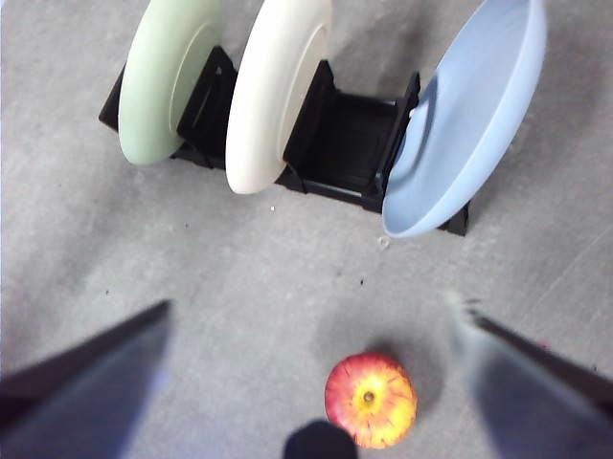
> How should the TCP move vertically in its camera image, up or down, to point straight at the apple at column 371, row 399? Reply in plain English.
In the picture, down.
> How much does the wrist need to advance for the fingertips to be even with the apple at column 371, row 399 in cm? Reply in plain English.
Something like 14.0 centimetres.
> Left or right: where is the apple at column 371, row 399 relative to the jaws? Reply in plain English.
Right!
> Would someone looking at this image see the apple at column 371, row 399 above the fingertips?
No.
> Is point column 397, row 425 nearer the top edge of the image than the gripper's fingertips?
No.
